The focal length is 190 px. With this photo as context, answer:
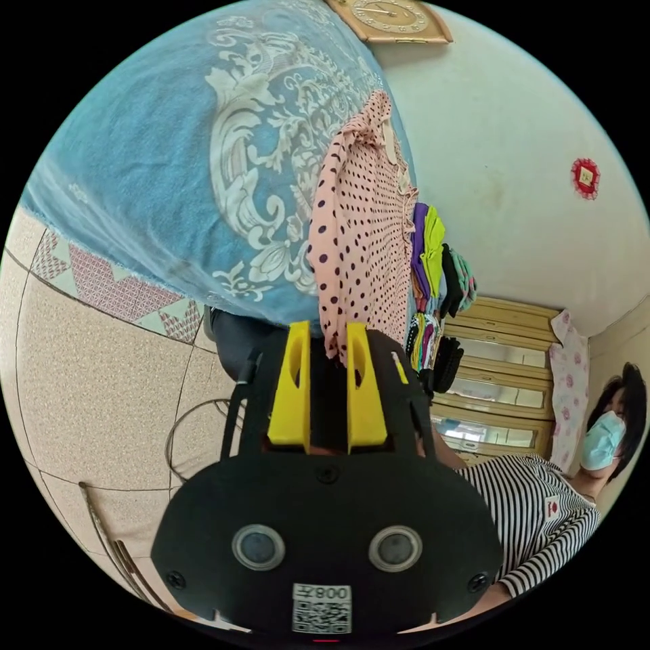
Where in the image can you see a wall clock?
[389, 17]

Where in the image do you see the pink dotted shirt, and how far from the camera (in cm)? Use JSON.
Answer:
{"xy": [362, 230], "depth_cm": 27.5}

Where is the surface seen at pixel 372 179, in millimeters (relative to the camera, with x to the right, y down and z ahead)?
(86, -291, 292)

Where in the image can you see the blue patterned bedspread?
(156, 156)

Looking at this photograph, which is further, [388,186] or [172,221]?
[388,186]

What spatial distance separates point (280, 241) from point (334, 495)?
0.170 meters

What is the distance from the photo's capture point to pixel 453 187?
83.8 cm

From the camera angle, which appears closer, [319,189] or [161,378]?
[319,189]

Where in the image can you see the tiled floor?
(88, 386)

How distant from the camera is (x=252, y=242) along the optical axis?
0.134 metres

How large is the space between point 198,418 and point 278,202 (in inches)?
35.14

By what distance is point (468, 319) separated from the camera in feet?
5.838

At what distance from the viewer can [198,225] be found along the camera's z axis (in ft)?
0.329

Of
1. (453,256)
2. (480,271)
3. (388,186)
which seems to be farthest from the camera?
(480,271)

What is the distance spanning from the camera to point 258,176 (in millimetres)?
109

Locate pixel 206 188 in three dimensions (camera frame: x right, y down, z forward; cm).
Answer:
(-7.8, -9.2, 8.7)

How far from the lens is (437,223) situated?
34.00 inches

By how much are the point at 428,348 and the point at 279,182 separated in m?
1.207

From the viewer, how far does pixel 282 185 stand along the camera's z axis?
0.432ft

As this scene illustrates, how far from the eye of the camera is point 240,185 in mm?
102

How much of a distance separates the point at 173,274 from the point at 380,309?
1.306 feet
